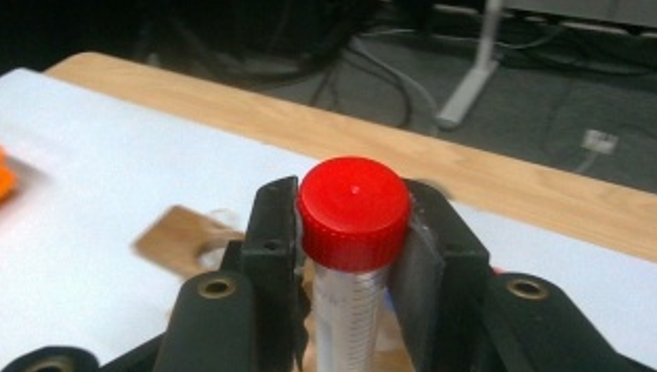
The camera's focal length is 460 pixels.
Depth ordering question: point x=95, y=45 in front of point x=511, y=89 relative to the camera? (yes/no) yes
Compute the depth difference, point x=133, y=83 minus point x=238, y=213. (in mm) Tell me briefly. Seen from the camera, point x=133, y=83 lies further off than point x=238, y=213 by about 207 mm.
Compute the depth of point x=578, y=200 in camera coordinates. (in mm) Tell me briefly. From where the picture was taken, point x=578, y=200 is about 391 mm away.
